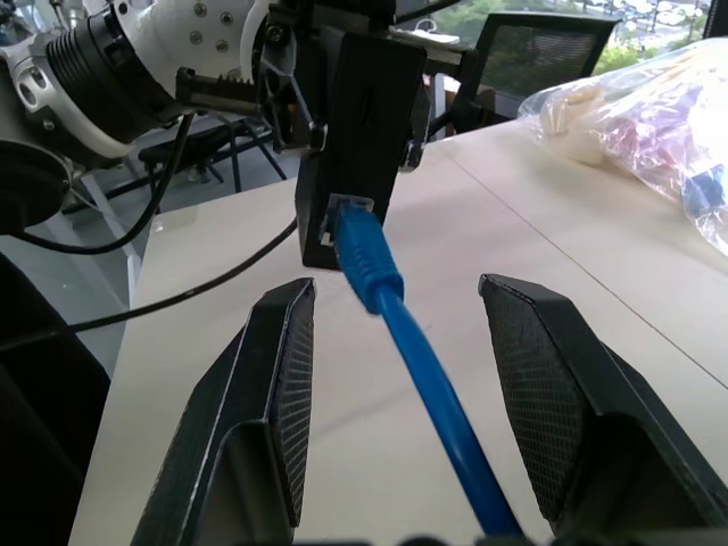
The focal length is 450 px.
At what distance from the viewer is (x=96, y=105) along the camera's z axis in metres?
0.21

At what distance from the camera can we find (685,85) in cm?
42.9

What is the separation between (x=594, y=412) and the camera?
2.33 inches

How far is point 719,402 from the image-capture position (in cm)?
24.9

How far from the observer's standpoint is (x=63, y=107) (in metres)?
0.20

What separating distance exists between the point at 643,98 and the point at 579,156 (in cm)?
7.9

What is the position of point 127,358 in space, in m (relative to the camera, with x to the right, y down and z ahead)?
(-0.188, 0.071, 0.365)

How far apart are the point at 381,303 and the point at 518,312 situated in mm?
26

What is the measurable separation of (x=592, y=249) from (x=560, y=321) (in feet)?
1.17

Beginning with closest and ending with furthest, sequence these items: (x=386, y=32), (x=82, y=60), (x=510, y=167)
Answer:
(x=386, y=32) < (x=82, y=60) < (x=510, y=167)

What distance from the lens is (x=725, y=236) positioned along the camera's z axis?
33.1 cm

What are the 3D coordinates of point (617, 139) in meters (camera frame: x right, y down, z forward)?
(0.254, -0.131, 0.435)

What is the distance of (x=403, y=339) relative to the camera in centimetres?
8.1

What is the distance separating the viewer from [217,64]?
0.20 metres

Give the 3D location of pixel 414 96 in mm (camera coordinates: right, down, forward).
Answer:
(15, -47, 119)

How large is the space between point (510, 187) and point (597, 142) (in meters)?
0.10

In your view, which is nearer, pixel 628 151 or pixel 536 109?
pixel 628 151

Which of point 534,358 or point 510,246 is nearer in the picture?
point 534,358

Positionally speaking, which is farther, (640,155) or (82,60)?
(640,155)

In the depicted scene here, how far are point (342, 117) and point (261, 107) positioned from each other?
45mm

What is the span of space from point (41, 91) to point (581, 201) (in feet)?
1.44

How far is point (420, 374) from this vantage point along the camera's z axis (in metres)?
0.07

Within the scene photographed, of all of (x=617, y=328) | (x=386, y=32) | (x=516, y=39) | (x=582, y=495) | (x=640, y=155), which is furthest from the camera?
(x=516, y=39)
